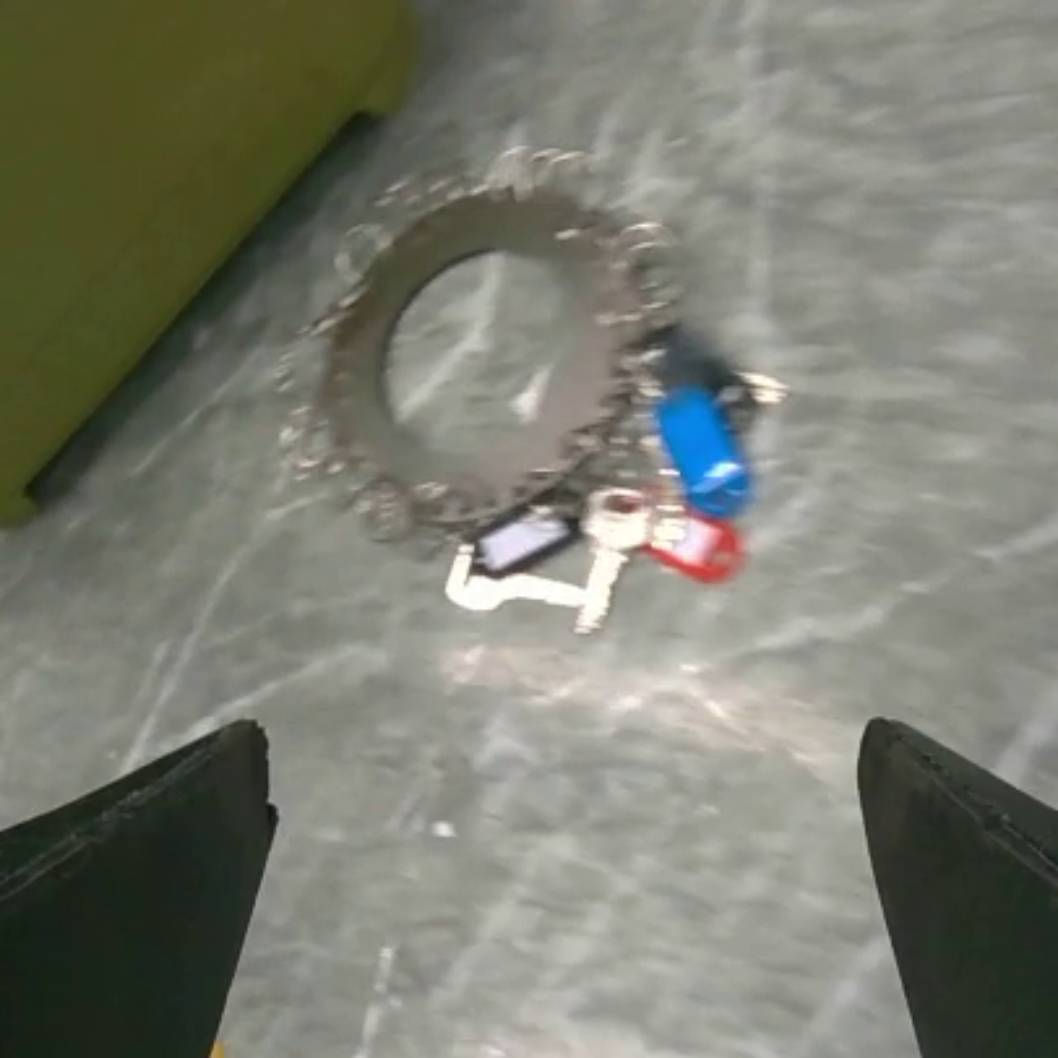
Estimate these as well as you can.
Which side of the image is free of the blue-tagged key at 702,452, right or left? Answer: left
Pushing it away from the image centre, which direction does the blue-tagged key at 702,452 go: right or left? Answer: right
